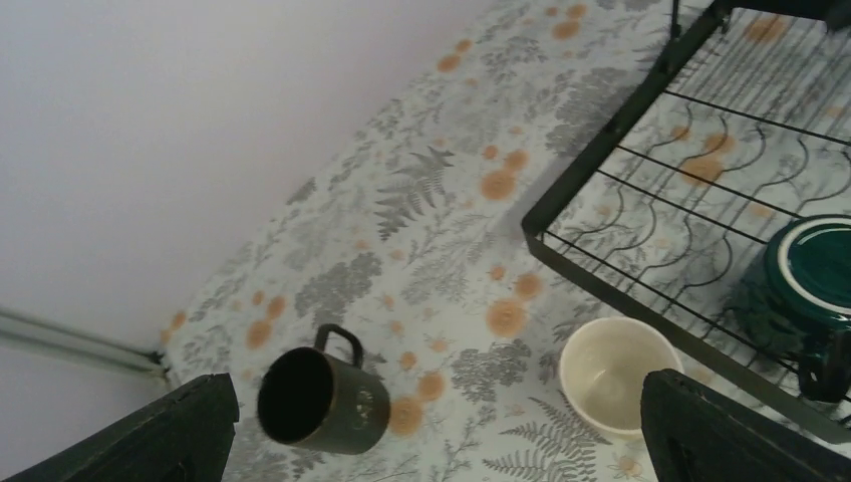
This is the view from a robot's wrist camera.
Splitting the photo into two halves along a vertical line through the gripper, is the black mug at (296,412) missing from the left or right part?
A: right B: left
Answer: A
In an image editor, if I drag the cream-white mug at (615,350) horizontally until it overlaps the gripper, which direction, left or right, do I drag?
A: right B: left
Answer: B
If a push sent the black mug at (296,412) sliding toward the cream-white mug at (615,350), which direction would it head from the camera's viewpoint, right or left?
A: right B: left
Answer: A
